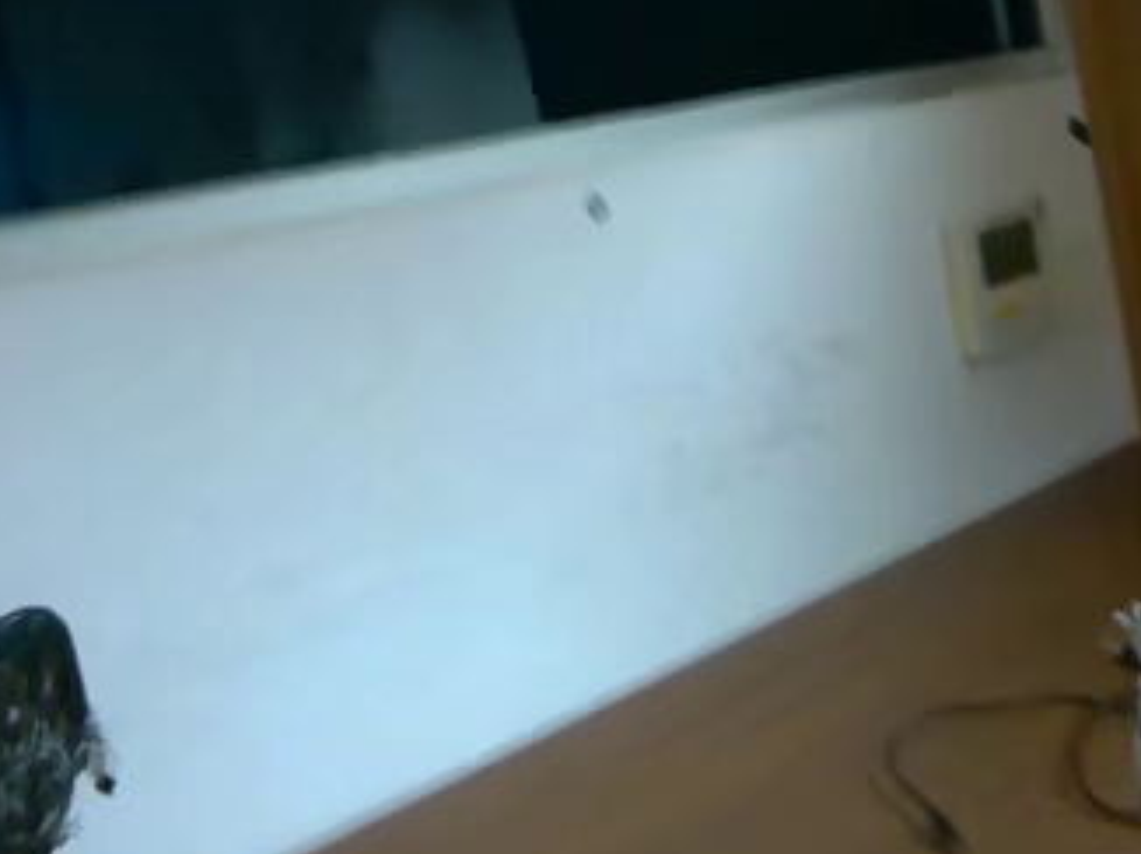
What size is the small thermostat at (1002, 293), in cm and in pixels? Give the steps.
Physical size ≈ 11.9 cm
Edge pixels: (992, 217), (1010, 349)
Size in pixels = sqrt((1010 - 992)^2 + (349 - 217)^2) = 133 px
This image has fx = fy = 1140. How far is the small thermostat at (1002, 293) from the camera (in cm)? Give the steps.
Distance = focal length * physical size / size in pixels = 1140 * 11.9 / 133 = 102.0 cm
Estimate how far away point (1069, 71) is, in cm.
107.8
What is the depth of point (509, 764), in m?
0.710
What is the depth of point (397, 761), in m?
0.696
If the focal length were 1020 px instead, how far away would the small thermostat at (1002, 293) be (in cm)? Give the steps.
Distance = focal length * physical size / size in pixels = 1020 * 11.9 / 133 = 91.3 cm
